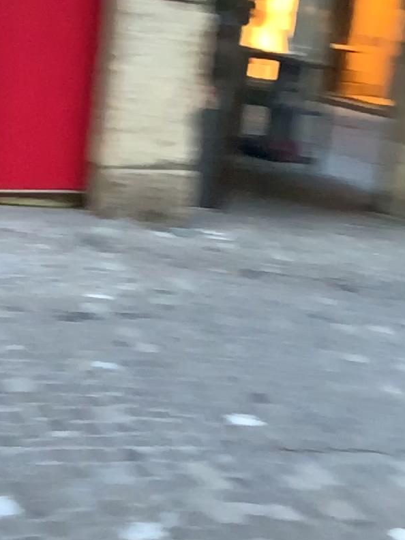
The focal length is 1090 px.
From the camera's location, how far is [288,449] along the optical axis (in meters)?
3.62

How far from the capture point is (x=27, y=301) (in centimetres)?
457

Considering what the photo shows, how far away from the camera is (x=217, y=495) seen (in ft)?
10.3

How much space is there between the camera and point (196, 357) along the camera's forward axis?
436 cm
